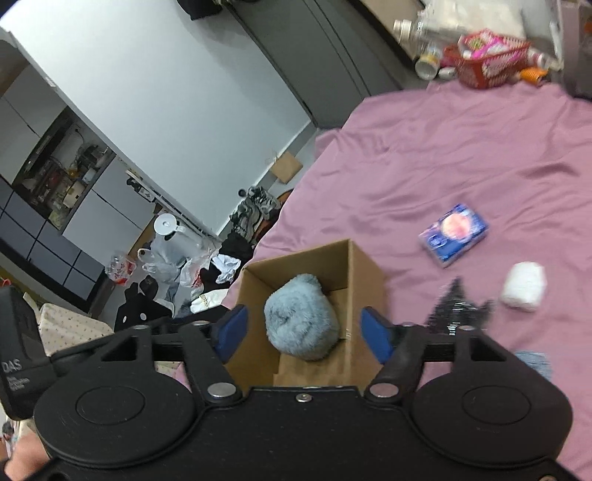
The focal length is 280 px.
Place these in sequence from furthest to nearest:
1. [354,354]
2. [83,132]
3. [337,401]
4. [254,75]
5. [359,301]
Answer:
[83,132], [254,75], [359,301], [354,354], [337,401]

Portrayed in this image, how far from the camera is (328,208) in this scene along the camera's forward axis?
0.449 m

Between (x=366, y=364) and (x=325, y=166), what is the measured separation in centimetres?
38.0

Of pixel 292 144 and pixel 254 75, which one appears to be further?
pixel 292 144

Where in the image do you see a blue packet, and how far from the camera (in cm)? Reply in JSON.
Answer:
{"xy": [454, 234], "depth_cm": 28.1}

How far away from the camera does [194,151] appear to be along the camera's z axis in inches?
46.86

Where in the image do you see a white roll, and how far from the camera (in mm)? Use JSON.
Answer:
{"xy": [524, 291], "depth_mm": 190}

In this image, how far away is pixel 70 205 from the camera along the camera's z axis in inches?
65.22

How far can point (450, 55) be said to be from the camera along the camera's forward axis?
41.9 cm

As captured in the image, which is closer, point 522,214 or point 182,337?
point 182,337

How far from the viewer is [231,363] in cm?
28.1

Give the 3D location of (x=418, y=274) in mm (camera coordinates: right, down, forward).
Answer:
(133, 36, 301)

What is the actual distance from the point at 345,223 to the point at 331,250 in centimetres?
13.2

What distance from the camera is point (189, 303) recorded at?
1281 mm

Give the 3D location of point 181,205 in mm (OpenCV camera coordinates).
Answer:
(-585, -185, 1225)

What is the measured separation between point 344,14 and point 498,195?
0.567m

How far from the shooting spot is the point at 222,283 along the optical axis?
0.958 metres

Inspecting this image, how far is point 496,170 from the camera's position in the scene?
29.8 centimetres

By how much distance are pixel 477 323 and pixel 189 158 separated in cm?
129.4
